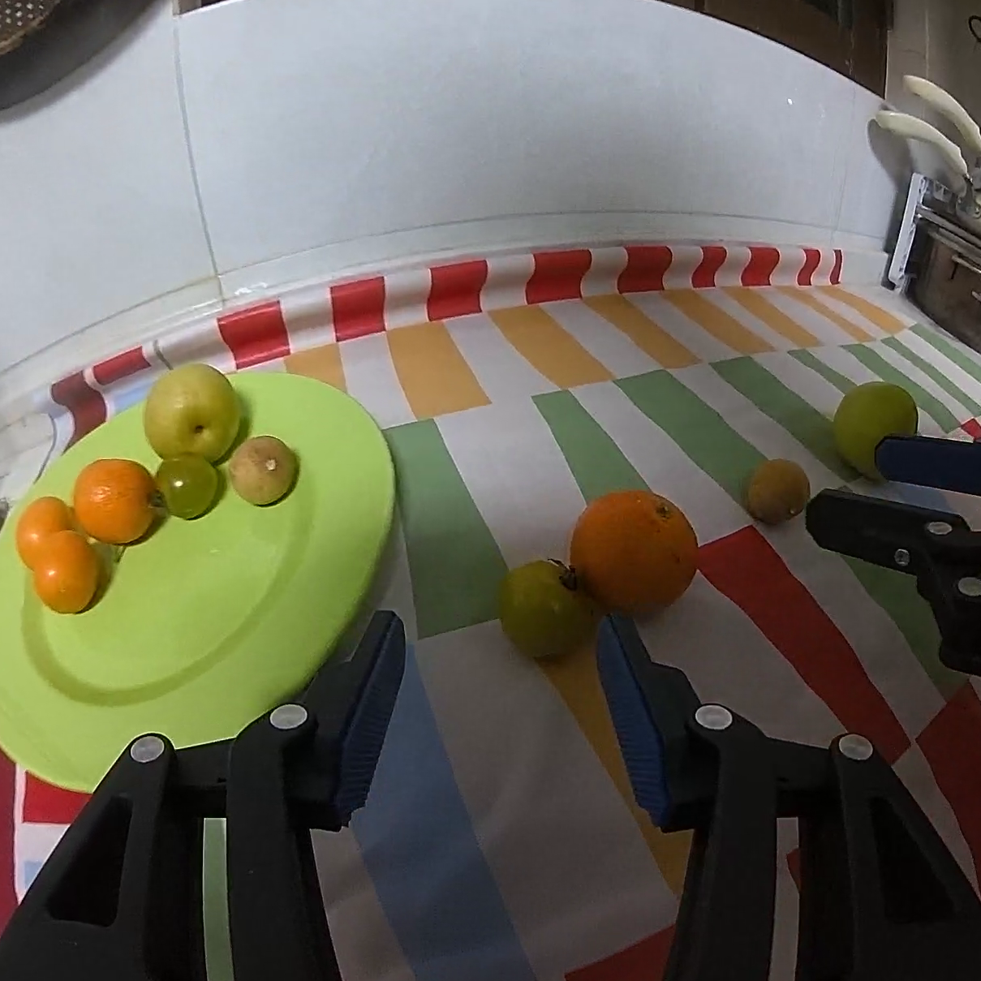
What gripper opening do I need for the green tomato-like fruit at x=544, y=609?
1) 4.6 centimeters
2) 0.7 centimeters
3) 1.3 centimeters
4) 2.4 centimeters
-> 4) 2.4 centimeters
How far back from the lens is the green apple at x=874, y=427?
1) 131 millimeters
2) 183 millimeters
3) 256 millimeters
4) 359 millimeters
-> 2) 183 millimeters
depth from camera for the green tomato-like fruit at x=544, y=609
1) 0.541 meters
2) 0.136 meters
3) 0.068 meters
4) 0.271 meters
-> 2) 0.136 meters
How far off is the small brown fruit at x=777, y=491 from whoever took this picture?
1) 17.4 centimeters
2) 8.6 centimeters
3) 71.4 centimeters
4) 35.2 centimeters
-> 1) 17.4 centimeters
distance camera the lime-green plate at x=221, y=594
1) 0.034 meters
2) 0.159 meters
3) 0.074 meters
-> 2) 0.159 meters
